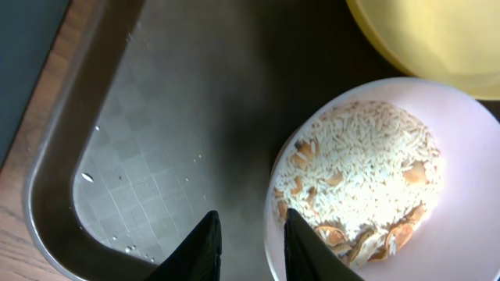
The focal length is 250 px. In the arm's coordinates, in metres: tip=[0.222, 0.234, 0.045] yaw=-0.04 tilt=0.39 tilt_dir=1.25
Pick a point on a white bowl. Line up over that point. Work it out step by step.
White bowl: pixel (450, 252)
Where the gripper would land: (237, 194)
Gap right in the image: about 0.114 m
Gap up in the image: about -0.028 m
Image right, in the arm's axes = (cos(yaw), sin(yaw)) = (cos(-0.04), sin(-0.04)) = (0.999, -0.040)
Image up, in the arm's axes = (-sin(yaw), cos(yaw)) = (0.040, 0.999)
Move = gap right * image right + gap up * image up = 0.114 * (0.999, -0.040) + (-0.028) * (0.040, 0.999) = (0.113, -0.033) m
Target = tip + move = (0.222, 0.234) + (0.113, -0.033) = (0.335, 0.201) m
Distance to move = sqrt(0.113^2 + (-0.033)^2) = 0.118 m
Lined up before the move (within 0.02 m)? 0.118 >= 0.02, so no
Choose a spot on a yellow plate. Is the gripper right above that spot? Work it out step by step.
Yellow plate: pixel (434, 36)
Where the gripper would land: (237, 194)
Gap right in the image: about 0.115 m
Gap up in the image: about 0.094 m
Image right, in the arm's axes = (cos(yaw), sin(yaw)) = (cos(-0.04), sin(-0.04)) = (0.999, -0.040)
Image up, in the arm's axes = (-sin(yaw), cos(yaw)) = (0.040, 0.999)
Move = gap right * image right + gap up * image up = 0.115 * (0.999, -0.040) + 0.094 * (0.040, 0.999) = (0.119, 0.089) m
Target = tip + move = (0.222, 0.234) + (0.119, 0.089) = (0.341, 0.323) m
Distance to move = sqrt(0.119^2 + 0.089^2) = 0.149 m
Lined up (within 0.02 m)? 0.149 >= 0.02, so no
